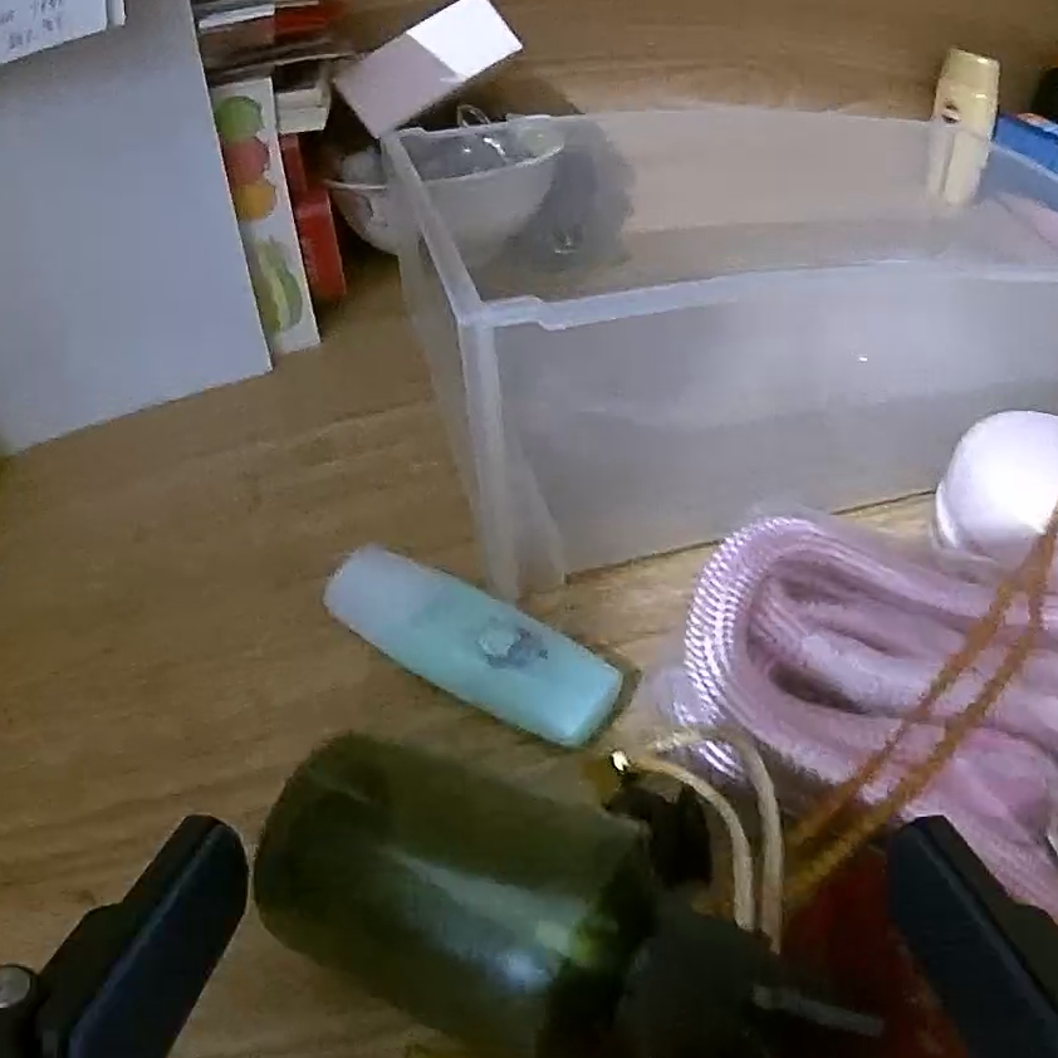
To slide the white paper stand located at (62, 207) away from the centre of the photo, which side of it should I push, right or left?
right
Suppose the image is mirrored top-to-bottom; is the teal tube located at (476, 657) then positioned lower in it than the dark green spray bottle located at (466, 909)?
yes
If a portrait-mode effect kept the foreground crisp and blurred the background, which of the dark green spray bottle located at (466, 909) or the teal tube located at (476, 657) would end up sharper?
the dark green spray bottle
